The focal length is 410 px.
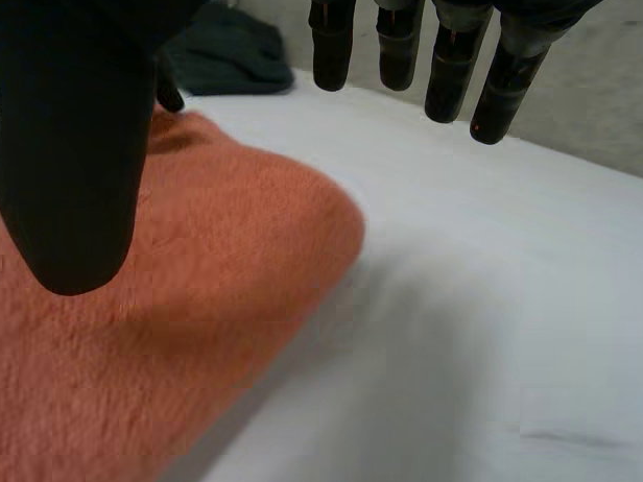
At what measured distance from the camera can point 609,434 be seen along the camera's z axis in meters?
0.175

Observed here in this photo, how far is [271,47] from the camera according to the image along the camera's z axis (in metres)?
0.715

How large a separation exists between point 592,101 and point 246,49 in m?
0.489

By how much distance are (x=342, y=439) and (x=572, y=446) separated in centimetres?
9.5

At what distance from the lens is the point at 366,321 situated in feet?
0.691

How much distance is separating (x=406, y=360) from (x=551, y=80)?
1.769 feet

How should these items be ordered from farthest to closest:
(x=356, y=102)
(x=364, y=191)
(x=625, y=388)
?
(x=356, y=102) → (x=364, y=191) → (x=625, y=388)

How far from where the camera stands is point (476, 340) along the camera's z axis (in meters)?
0.212

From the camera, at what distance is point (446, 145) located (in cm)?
50.5

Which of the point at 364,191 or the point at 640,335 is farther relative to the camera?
the point at 364,191

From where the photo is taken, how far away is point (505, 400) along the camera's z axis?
0.182m

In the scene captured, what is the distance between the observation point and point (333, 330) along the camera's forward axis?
0.662 feet

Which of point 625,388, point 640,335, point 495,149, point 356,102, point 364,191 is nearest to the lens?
point 625,388

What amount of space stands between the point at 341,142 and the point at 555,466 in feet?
1.151

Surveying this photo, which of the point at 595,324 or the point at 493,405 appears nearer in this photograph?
the point at 493,405

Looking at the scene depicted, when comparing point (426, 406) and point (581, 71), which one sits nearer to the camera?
point (426, 406)

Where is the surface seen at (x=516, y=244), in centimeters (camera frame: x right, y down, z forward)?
(14.5, 0.3, 30.7)

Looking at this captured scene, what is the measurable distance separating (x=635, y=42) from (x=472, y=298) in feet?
1.564

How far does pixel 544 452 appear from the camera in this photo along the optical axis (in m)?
0.163

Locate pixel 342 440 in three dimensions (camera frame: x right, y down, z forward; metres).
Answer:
(0.008, 0.074, 0.153)

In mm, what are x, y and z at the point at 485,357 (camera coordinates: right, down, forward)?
(80, 57, 203)

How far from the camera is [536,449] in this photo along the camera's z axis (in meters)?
0.164

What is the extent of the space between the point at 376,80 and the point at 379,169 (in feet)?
1.317
